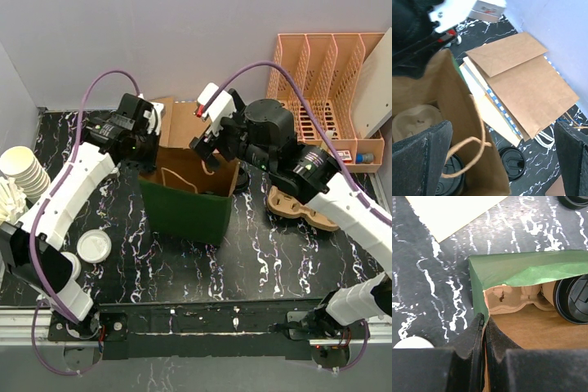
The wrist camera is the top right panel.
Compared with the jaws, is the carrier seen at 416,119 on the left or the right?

left

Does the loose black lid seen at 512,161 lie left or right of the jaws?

right

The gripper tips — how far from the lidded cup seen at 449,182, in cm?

23.2

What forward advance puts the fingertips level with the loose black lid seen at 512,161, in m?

0.117

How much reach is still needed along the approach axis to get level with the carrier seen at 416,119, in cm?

13.5

